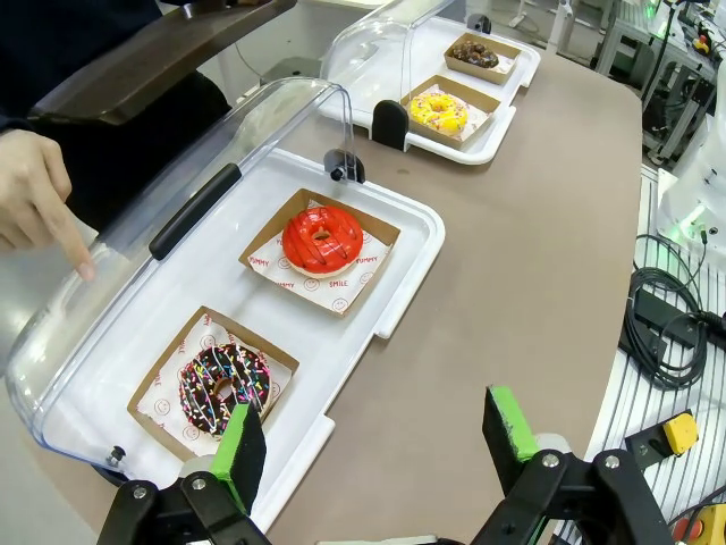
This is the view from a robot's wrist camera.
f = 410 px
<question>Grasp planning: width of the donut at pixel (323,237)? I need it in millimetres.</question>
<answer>It measures about 90 mm.</answer>
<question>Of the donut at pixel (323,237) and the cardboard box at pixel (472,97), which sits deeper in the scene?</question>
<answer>That would be the cardboard box.</answer>
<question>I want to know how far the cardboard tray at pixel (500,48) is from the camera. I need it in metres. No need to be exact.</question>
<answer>About 0.75 m.</answer>
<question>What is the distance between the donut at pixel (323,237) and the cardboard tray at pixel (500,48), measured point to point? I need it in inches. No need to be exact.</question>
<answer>approx 24 in</answer>
